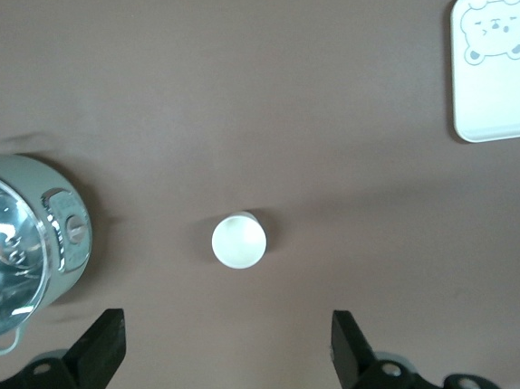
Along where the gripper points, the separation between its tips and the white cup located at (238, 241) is 13.5 inches.
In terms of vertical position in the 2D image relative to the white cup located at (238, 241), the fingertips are further down.
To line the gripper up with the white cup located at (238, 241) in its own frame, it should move 0.3 inches left and 1.3 inches down.
